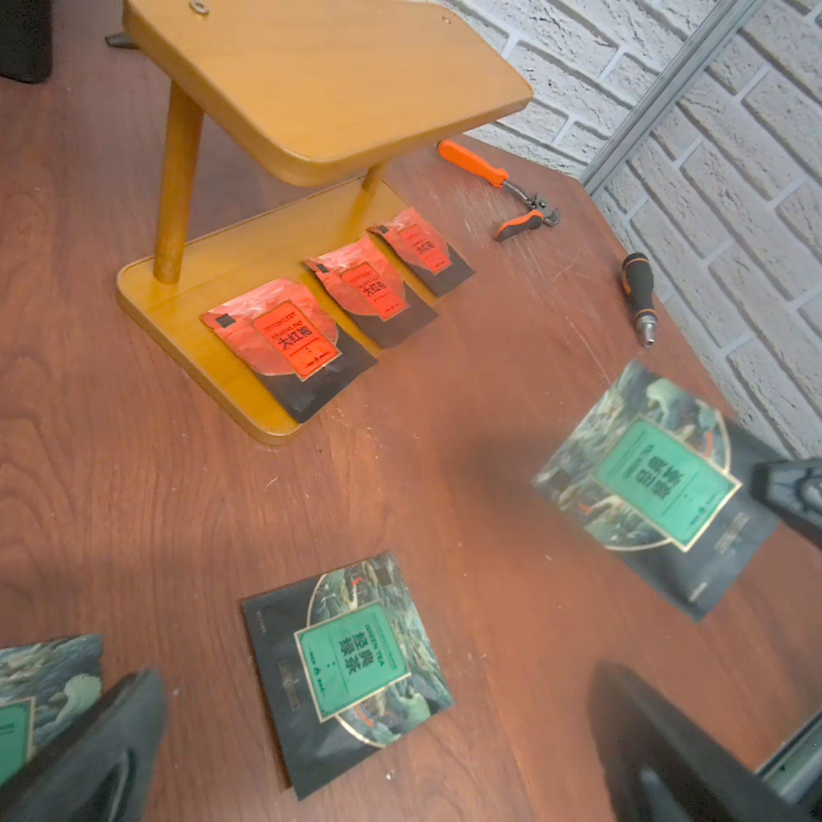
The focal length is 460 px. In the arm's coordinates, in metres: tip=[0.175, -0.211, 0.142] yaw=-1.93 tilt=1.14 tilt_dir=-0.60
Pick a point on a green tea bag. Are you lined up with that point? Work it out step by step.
Green tea bag: pixel (658, 483)
Where the gripper would land, going straight down: (234, 729)
Error right in the image ≈ 0.143 m
Error up in the image ≈ 0.083 m
Image right, in the arm's axes = (cos(yaw), sin(yaw)) = (cos(-1.93), sin(-1.93)) = (-0.352, -0.936)
Image up, in the arm's axes = (-sin(yaw), cos(yaw)) = (0.936, -0.352)
Move = error right · image right + error up · image up = 0.143 · (-0.352, -0.936) + 0.083 · (0.936, -0.352) = (0.027, -0.163) m
New position = tip + move = (0.175, -0.211) + (0.027, -0.163) = (0.202, -0.374) m
Distance to move = √(0.027² + (-0.163)²) = 0.165 m
Lined up (within 0.02 m)? 0.165 ≥ 0.02, so no
